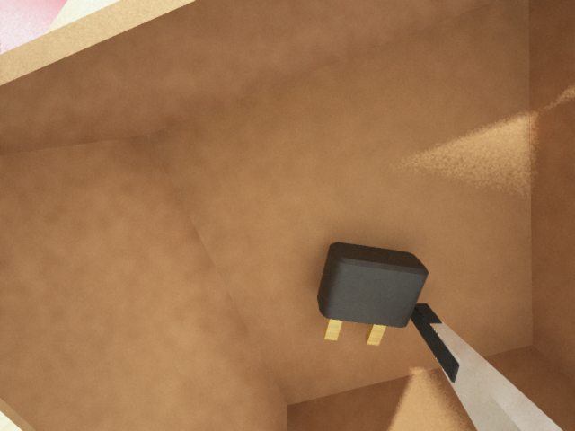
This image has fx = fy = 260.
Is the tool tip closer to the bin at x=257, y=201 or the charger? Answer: The charger.
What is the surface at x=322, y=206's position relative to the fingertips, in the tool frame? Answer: Right 0.8 centimetres, up 5.4 centimetres, forward 0.5 centimetres.
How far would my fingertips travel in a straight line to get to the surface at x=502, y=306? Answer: 10.7 centimetres.
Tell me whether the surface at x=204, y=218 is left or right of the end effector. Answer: Left.
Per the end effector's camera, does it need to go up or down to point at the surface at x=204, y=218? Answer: Up.
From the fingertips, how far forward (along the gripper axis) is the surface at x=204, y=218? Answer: 0.5 centimetres.
